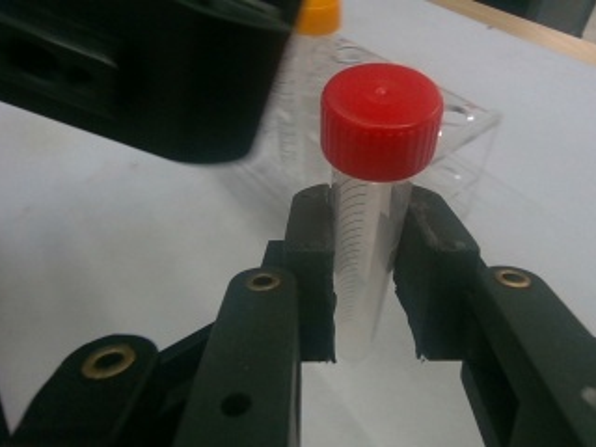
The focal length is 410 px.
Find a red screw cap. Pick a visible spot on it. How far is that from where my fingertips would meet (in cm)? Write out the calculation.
Where the fingertips would meet: pixel (366, 254), depth ≈ 11.2 cm
Red screw cap: pixel (380, 97), depth ≈ 6.4 cm
Ahead = object depth - fingertip depth = 6.4 - 11.2 = -4.8 cm
Right of the fingertips ≈ -0.2 cm
Down from the fingertips ≈ -2.8 cm
Straight-line distance = √(ahead² + right² + down²) = √((-4.8)² + (-0.2)² + (-2.8)²) = 5.6 cm
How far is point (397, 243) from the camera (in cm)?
9.1
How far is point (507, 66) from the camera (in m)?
0.376
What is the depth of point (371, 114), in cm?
6.2
